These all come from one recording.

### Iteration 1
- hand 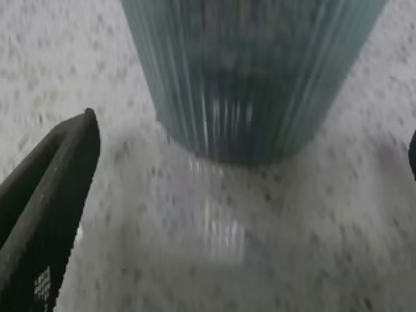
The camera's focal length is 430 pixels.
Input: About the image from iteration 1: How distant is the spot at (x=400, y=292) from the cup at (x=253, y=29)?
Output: 10 cm
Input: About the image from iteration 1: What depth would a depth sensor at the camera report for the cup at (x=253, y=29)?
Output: 10 cm

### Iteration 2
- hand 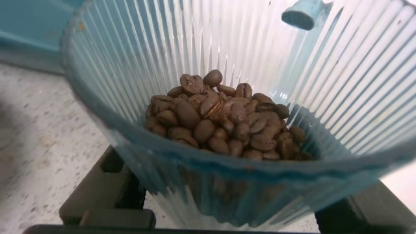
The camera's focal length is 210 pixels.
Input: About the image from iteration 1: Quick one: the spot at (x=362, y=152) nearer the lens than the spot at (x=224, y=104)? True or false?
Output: false
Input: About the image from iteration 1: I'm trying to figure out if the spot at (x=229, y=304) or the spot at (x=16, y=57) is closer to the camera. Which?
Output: the spot at (x=229, y=304)
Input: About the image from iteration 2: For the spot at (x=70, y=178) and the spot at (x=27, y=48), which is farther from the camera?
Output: the spot at (x=70, y=178)
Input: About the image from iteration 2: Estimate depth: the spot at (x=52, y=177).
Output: 17 cm
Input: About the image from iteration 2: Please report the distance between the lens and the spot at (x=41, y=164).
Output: 17 cm
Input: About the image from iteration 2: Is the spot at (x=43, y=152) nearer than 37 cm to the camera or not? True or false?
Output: true
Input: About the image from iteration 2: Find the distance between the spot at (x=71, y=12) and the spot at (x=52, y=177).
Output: 19 cm
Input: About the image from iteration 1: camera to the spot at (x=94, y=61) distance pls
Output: 18 cm
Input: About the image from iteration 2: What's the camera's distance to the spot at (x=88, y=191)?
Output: 7 cm
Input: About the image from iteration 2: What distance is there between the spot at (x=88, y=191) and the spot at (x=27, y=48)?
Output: 12 cm
